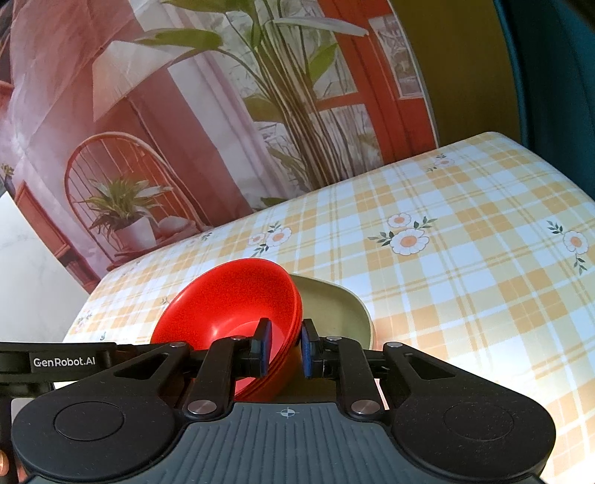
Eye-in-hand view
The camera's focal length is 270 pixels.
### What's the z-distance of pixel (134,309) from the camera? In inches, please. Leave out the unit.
16.9

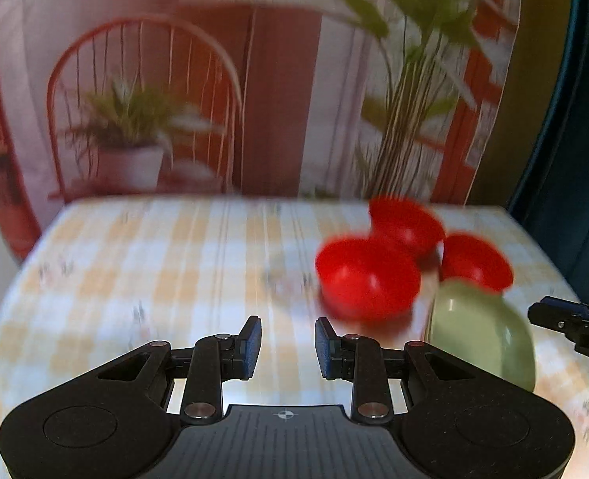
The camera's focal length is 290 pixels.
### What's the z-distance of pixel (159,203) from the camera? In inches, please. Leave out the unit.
17.0

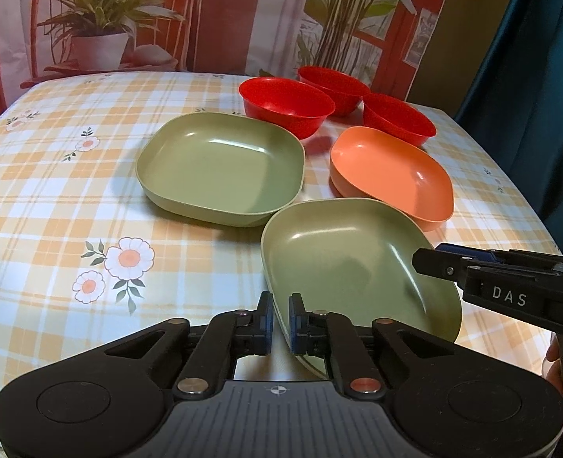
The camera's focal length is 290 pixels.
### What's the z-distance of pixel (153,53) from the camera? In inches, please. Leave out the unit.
19.2

